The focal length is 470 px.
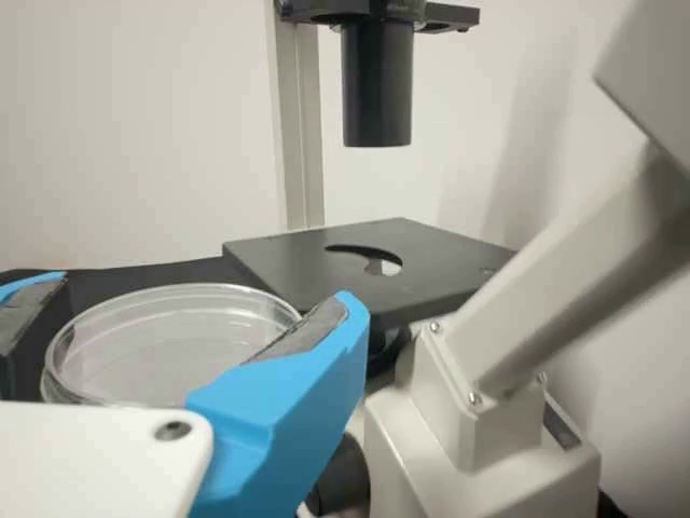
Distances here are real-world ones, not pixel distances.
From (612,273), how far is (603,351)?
247mm

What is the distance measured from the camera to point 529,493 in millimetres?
227

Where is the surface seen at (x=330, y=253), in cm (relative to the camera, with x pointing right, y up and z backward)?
(-1.2, 0.4, -36.3)

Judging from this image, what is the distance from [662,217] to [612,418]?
292mm

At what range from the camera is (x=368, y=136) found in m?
0.31

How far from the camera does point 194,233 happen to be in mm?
1003

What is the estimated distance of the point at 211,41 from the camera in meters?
0.84

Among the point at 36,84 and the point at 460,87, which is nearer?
the point at 460,87

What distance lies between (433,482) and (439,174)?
371 mm

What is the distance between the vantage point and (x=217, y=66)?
0.85 metres

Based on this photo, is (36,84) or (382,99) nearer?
(382,99)

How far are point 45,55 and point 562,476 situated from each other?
1062mm

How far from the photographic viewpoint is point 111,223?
99.9 centimetres

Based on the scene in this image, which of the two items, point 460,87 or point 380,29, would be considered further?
point 460,87

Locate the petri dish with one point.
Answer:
[163,345]

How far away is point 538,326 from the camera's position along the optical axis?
18.9 cm

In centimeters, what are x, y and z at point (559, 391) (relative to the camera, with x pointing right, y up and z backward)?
(18.5, -11.6, -41.2)

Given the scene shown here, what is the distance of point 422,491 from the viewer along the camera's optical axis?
0.23m
